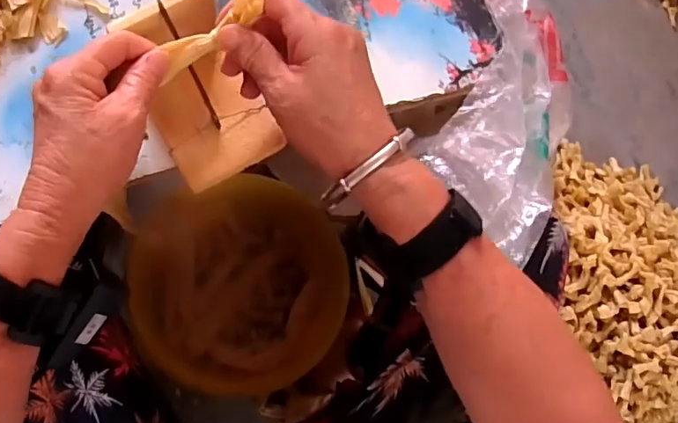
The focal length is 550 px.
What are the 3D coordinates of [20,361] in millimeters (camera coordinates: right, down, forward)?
(-164, 79, 241)

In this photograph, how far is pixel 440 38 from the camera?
431 millimetres

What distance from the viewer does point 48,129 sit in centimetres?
25.5

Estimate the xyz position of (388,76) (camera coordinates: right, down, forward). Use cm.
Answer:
(4.2, -10.3, 41.1)

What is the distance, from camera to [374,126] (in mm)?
294

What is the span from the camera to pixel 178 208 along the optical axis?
653 mm

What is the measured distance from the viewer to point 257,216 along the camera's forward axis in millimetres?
754

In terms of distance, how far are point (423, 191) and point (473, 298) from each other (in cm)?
6.4

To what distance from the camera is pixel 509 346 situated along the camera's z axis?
0.938 feet

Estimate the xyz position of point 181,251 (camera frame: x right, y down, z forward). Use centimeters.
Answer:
(-19.6, 5.0, 65.6)

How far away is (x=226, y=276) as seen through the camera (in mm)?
693

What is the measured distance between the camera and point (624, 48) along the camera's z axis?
1.063 metres

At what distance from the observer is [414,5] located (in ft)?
1.424
